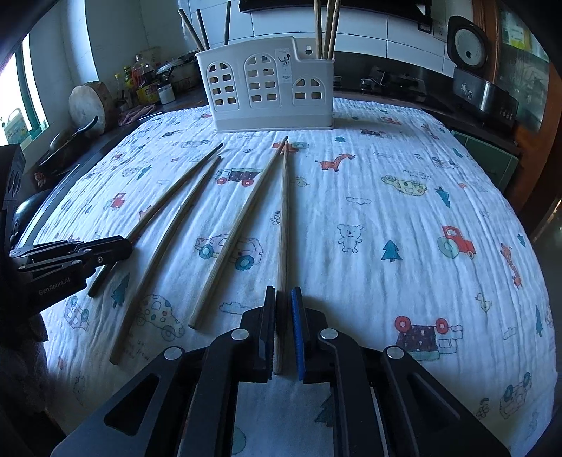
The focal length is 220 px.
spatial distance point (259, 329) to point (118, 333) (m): 0.116
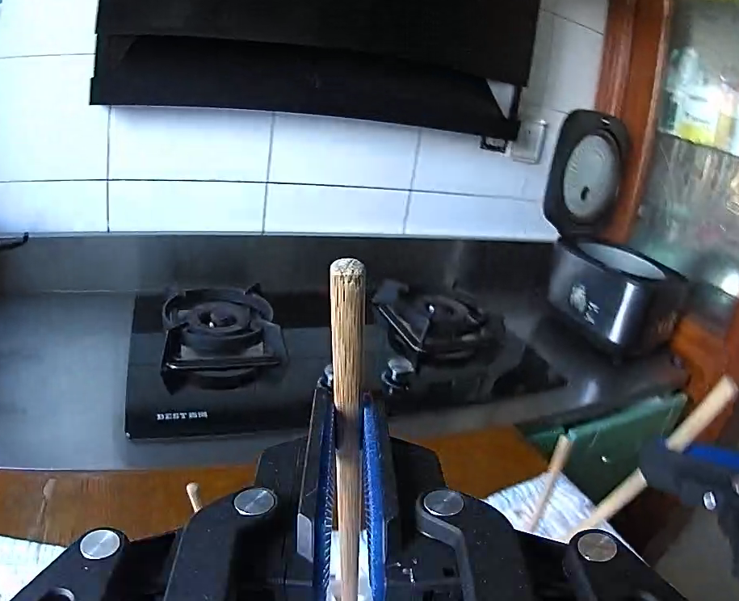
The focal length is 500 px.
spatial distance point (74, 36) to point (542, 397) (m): 1.091
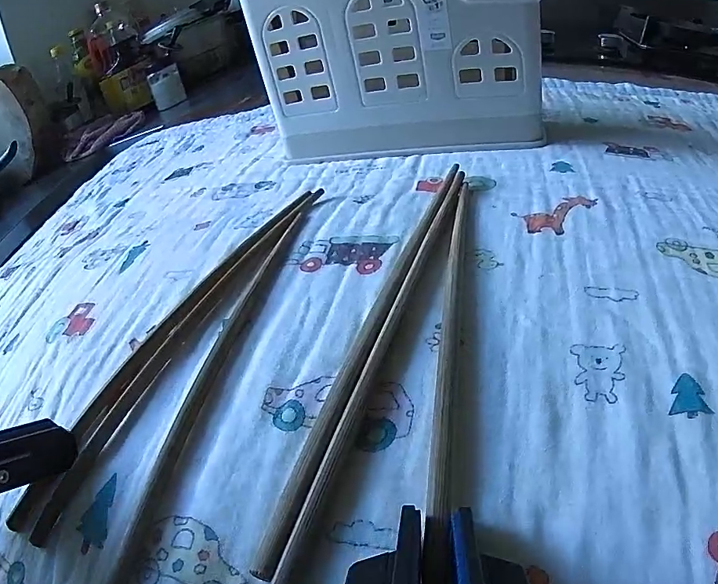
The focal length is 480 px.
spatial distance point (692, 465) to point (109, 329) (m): 0.276
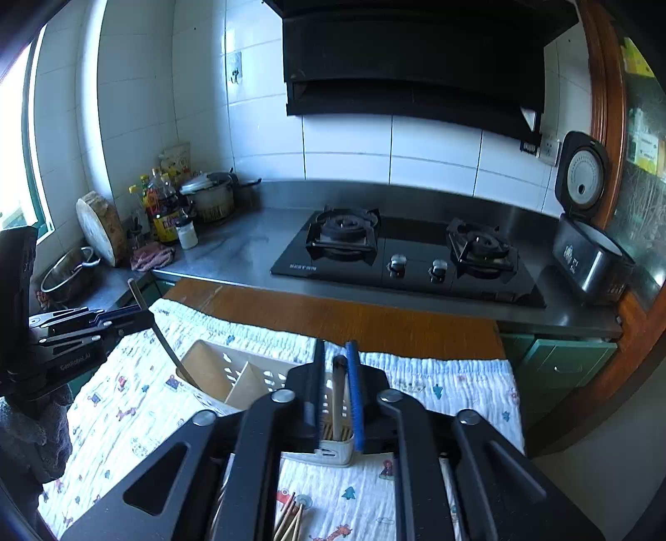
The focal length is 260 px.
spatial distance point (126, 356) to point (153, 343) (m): 0.077
